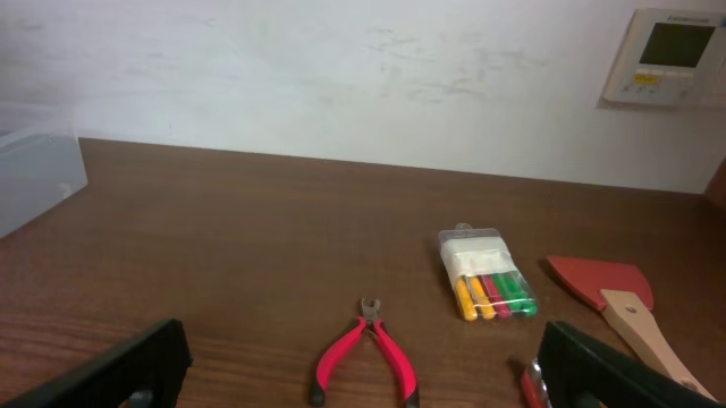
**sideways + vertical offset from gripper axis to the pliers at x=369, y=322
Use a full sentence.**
It's 0.7 cm right and 14.9 cm down in the gripper's frame.

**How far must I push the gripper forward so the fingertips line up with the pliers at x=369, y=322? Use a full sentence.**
To be level with the pliers at x=369, y=322, the gripper must still advance 16.9 cm.

